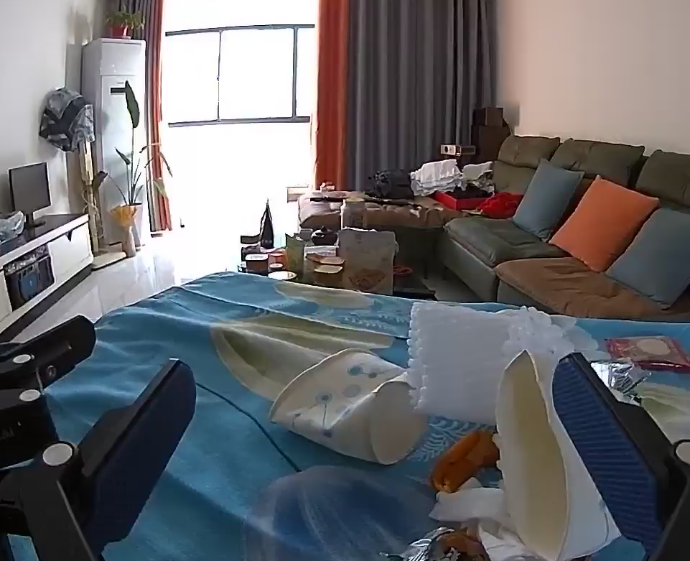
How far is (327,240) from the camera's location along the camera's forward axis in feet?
5.403

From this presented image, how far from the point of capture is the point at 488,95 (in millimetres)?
3475

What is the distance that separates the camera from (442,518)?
0.195m

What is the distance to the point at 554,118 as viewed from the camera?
2.577 m

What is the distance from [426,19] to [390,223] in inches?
84.60

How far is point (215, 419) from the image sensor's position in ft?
0.929

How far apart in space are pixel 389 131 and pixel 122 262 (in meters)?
2.376

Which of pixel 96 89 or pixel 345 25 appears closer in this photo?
pixel 96 89

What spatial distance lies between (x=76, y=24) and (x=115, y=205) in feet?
5.005

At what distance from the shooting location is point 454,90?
3.444 meters

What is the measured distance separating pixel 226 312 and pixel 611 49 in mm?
2499

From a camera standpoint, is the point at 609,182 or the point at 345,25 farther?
the point at 345,25

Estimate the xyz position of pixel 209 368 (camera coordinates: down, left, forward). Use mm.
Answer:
(73, 111, 343)

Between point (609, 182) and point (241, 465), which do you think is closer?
point (241, 465)

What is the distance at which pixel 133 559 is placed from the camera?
165 millimetres

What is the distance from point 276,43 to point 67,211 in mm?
2235

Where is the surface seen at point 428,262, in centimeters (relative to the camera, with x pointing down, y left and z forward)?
(-10.1, -47.9, 250.9)

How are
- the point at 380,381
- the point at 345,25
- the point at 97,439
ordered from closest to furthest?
1. the point at 97,439
2. the point at 380,381
3. the point at 345,25

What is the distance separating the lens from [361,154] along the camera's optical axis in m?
3.582

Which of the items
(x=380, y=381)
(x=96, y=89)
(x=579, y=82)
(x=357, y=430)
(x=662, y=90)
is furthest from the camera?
(x=96, y=89)

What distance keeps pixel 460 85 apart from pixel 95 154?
3.040 m

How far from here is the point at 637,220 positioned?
1.429 m

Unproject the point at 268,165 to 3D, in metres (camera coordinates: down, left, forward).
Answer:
(-1.004, 0.688, 3.765)
